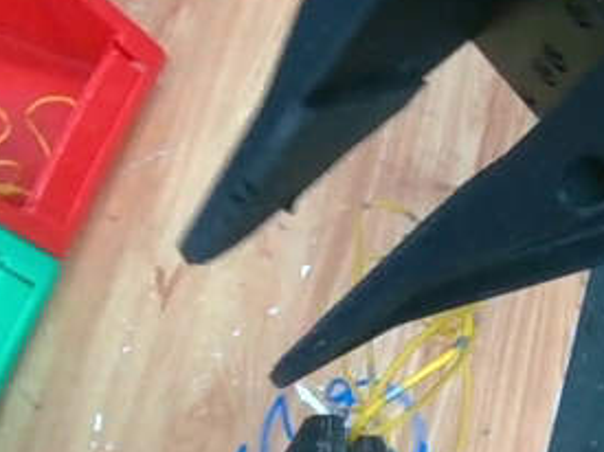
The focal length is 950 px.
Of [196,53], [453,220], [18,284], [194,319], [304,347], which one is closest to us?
[453,220]

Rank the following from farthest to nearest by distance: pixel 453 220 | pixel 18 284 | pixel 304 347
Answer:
pixel 18 284 → pixel 304 347 → pixel 453 220

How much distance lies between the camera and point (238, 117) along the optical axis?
1.675 ft

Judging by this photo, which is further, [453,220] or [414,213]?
[414,213]

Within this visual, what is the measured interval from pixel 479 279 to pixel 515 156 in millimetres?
48

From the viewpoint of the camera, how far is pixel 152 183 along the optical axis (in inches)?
19.68

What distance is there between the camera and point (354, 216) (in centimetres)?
48.7

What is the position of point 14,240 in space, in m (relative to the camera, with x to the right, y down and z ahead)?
(-0.130, 0.007, 0.439)

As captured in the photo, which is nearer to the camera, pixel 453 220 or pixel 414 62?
pixel 453 220

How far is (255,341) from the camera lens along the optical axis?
467 millimetres

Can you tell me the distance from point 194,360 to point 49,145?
0.139m

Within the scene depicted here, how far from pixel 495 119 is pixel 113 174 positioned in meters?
0.201

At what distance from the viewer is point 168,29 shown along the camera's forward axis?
53.2 cm

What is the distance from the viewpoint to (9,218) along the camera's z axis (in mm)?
437

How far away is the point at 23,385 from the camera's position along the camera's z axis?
466mm

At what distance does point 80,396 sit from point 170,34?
0.661 ft

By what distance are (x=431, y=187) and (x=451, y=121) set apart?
3.9 centimetres

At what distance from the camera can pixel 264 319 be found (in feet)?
1.544

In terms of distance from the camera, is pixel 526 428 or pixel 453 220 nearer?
pixel 453 220

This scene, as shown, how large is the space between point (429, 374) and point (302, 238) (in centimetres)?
9.5

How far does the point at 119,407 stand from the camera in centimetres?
45.9

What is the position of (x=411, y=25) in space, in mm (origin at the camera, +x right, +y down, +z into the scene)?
(19, -34, 166)

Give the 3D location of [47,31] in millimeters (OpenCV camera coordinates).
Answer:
(-130, -98, 506)
